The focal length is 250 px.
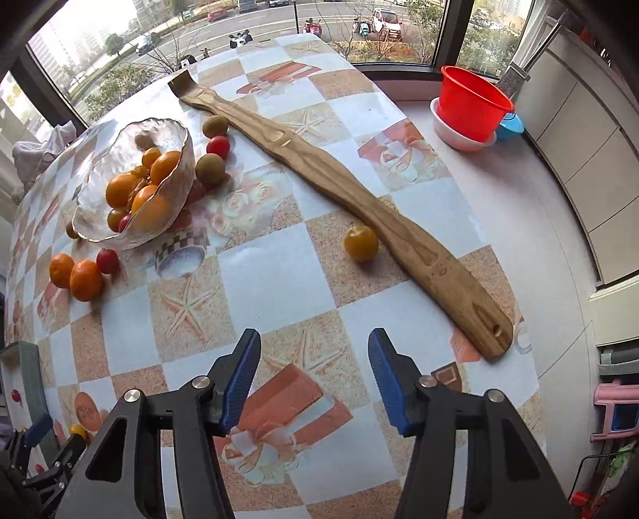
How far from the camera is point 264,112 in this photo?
0.208 m

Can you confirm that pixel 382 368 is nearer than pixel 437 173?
Yes

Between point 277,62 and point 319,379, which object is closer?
point 319,379

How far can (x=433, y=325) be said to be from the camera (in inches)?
5.58

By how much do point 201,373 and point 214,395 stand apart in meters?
0.085

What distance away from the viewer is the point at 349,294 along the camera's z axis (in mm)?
152

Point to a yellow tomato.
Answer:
(360, 242)

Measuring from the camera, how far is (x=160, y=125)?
162 millimetres

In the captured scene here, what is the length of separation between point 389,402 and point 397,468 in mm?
89

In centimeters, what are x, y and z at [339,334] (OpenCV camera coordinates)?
(1.6, 3.7, 14.6)

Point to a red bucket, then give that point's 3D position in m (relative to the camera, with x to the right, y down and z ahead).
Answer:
(472, 105), at (0.595, -0.625, 0.612)

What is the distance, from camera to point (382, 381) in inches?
3.71

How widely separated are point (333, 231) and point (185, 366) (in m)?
0.139

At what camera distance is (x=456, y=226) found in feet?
0.518

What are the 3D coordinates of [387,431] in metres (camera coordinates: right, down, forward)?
(0.047, 0.099, 0.125)

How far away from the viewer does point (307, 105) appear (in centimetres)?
20.5

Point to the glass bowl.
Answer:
(175, 187)

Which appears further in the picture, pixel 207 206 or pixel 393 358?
pixel 207 206

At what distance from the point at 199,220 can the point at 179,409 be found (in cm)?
15.0

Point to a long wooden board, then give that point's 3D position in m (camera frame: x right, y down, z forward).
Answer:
(343, 187), at (0.021, -0.059, 0.162)

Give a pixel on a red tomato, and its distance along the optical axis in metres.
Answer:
(217,147), 0.178 metres

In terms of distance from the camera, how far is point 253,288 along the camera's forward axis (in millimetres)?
157
